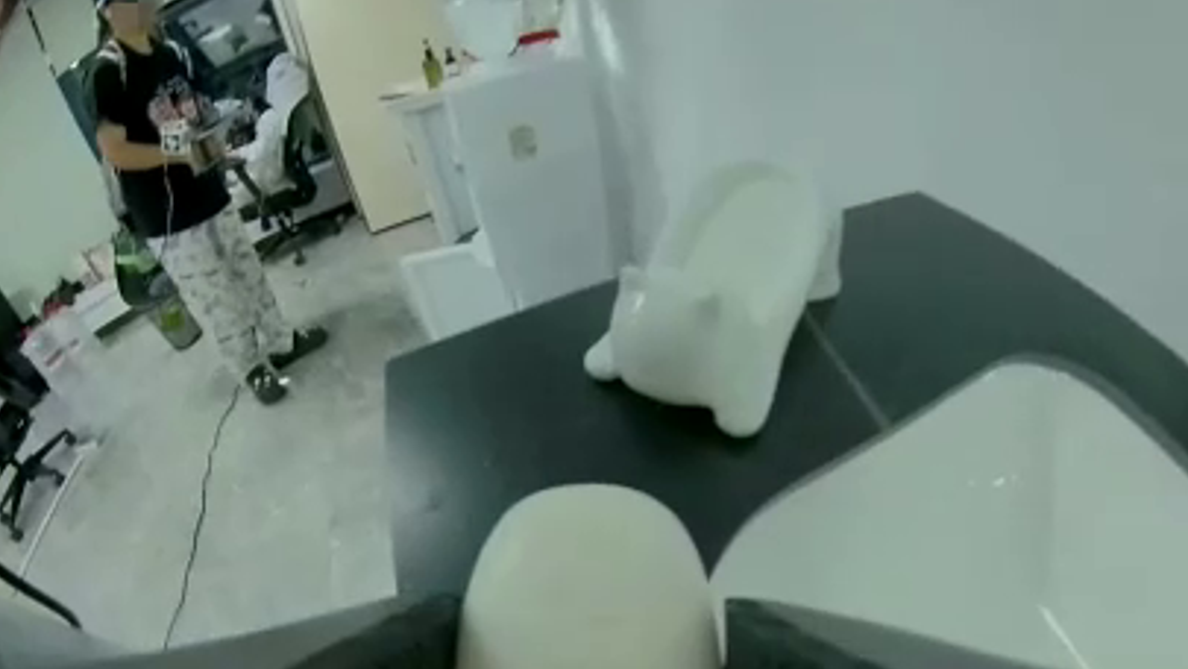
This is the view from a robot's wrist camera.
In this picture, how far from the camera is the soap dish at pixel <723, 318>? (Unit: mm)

~172 millimetres

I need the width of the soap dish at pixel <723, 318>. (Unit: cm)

~7.6 centimetres

